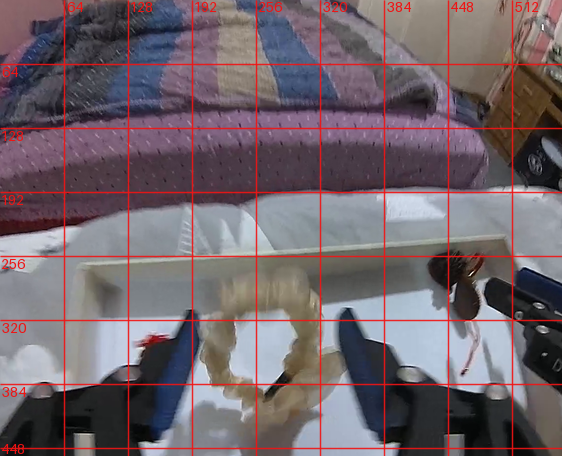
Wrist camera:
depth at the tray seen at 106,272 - 16.2 cm.
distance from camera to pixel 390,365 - 8.1 cm.
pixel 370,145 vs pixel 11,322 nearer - Pixel 11,322.
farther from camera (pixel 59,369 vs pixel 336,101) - Pixel 336,101.
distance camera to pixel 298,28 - 110.9 cm.
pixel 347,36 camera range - 110.6 cm.
